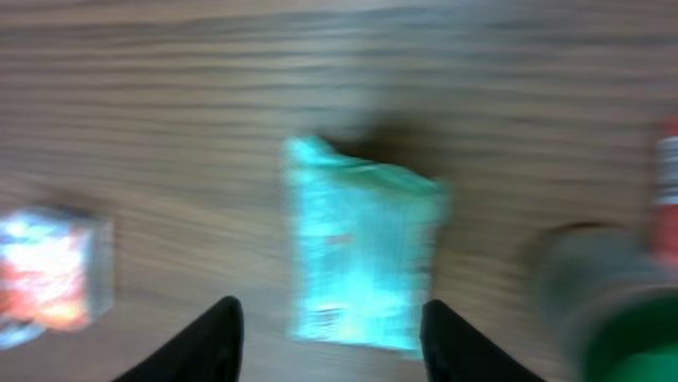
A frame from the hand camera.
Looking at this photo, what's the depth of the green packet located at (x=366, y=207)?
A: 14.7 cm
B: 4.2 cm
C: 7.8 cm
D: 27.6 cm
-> A
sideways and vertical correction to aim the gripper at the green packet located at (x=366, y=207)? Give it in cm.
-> Right: 1.3 cm / up: 0.3 cm.
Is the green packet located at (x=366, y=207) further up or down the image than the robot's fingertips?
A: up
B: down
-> A
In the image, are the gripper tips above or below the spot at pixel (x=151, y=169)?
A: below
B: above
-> A
